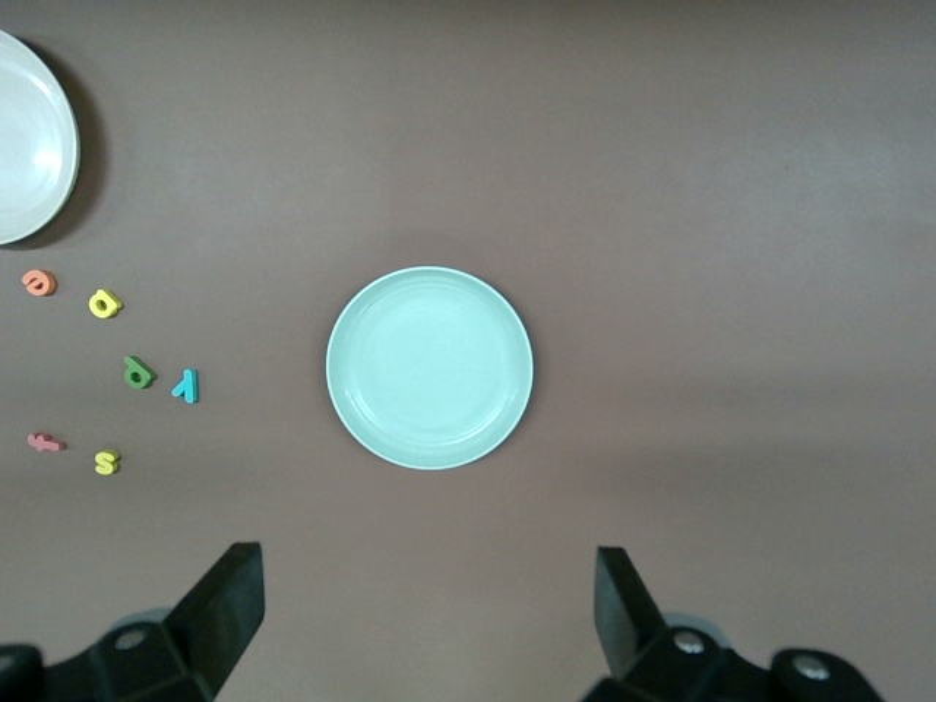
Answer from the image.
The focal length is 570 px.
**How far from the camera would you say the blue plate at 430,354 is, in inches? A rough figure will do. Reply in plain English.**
22 inches or so.

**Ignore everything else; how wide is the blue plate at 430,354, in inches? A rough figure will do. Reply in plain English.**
8 inches wide.

